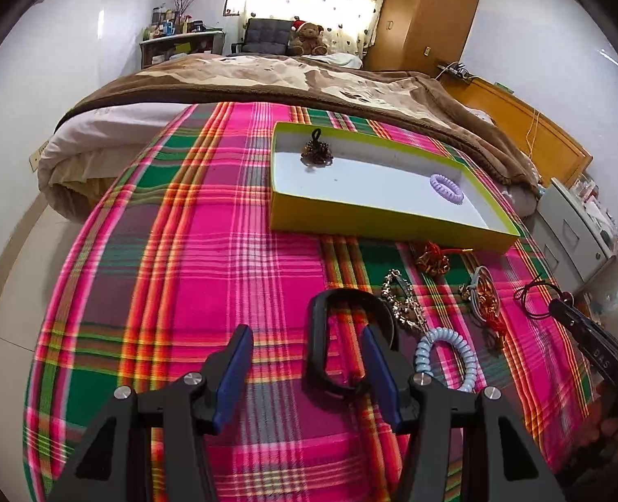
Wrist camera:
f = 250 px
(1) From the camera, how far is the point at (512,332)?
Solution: Around 0.164 m.
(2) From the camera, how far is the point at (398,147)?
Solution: Around 0.293 m.
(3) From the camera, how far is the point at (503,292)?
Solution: Around 0.197 m.
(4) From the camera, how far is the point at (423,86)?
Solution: Around 1.314 m.
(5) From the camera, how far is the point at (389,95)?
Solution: Around 1.086 m.
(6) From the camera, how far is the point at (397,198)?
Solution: Around 0.249 m.
